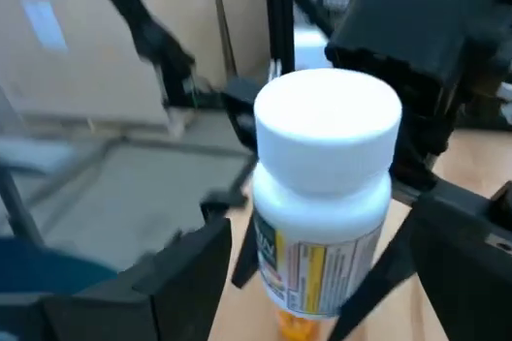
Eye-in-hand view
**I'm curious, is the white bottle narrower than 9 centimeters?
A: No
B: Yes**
B: Yes

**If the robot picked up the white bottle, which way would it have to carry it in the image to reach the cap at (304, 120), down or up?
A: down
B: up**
B: up

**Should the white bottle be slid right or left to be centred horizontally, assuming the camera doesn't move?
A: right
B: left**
B: left

